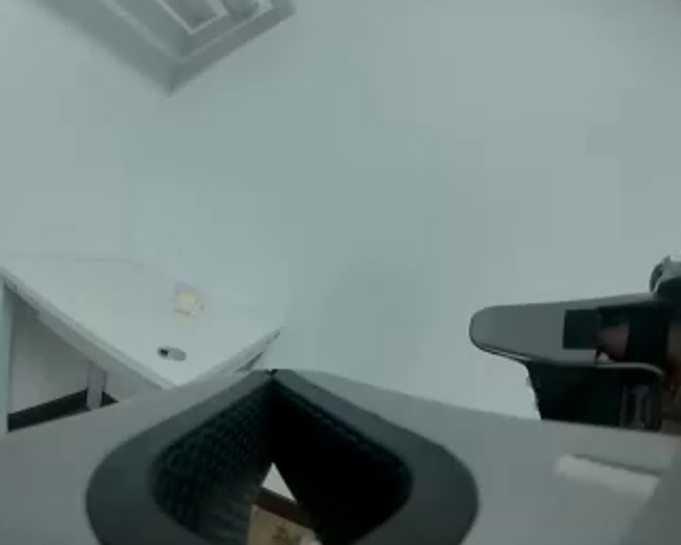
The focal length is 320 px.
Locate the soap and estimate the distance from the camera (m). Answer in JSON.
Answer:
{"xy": [187, 304], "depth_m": 0.897}

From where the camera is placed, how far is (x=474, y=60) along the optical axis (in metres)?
1.01

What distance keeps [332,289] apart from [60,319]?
795mm

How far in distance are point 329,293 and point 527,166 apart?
30.95 inches

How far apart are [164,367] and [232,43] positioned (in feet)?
4.46

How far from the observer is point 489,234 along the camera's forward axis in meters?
1.01

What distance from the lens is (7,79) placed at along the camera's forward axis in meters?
0.50

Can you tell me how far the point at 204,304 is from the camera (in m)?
1.05

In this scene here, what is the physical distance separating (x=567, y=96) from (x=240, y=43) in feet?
4.39

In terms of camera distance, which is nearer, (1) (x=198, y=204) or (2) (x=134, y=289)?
(2) (x=134, y=289)

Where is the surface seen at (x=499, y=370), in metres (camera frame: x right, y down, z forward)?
(0.509, 0.317, 1.003)

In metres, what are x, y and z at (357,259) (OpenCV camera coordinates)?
(0.057, -0.041, 1.072)

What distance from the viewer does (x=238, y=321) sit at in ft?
3.29

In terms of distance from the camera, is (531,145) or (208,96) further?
(208,96)

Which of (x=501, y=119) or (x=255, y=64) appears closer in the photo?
(x=501, y=119)

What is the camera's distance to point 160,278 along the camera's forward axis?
112.2 centimetres

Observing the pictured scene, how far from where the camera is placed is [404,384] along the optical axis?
3.431 ft

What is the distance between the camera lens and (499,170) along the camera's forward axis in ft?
3.28
